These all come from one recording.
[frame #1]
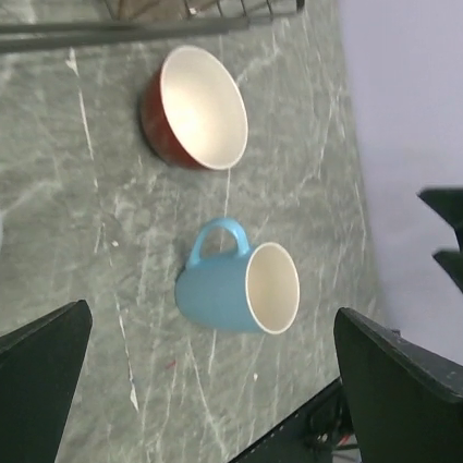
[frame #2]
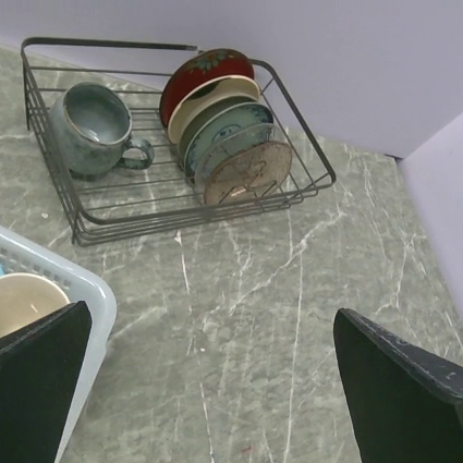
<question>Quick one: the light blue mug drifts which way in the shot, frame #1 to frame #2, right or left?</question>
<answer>left</answer>
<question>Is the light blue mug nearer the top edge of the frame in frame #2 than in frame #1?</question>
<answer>yes</answer>
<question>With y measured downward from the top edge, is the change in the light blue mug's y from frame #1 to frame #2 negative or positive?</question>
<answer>negative</answer>
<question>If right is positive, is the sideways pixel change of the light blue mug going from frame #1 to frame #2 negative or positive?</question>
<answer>negative</answer>
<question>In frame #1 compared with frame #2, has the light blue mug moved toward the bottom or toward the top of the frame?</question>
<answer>toward the bottom</answer>
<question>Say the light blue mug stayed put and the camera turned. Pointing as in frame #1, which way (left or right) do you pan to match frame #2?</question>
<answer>right</answer>
